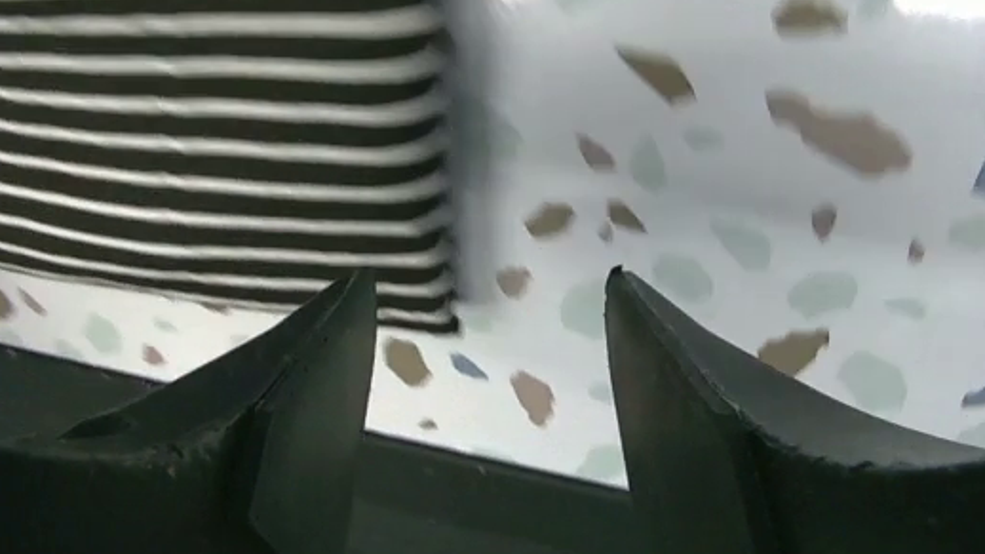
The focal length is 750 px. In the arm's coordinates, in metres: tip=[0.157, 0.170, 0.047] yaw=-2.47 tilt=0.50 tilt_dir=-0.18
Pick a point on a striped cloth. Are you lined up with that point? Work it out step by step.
Striped cloth: pixel (158, 23)
Where the gripper would land: (548, 193)
Error right in the picture ≈ -0.105 m
Error up in the picture ≈ 0.034 m
Picture right, in the arm's axes = (cos(yaw), sin(yaw)) = (cos(-2.47), sin(-2.47)) = (-0.783, -0.622)
Picture up, in the arm's axes = (-sin(yaw), cos(yaw)) = (0.622, -0.783)
Move = error right · picture right + error up · picture up = -0.105 · (-0.783, -0.622) + 0.034 · (0.622, -0.783) = (0.103, 0.039) m
Target = tip + move = (0.157, 0.170) + (0.103, 0.039) = (0.260, 0.209) m
Length of the move = √(0.103² + 0.039²) = 0.110 m
Lined up (within 0.02 m)? 0.110 ≥ 0.02, so no
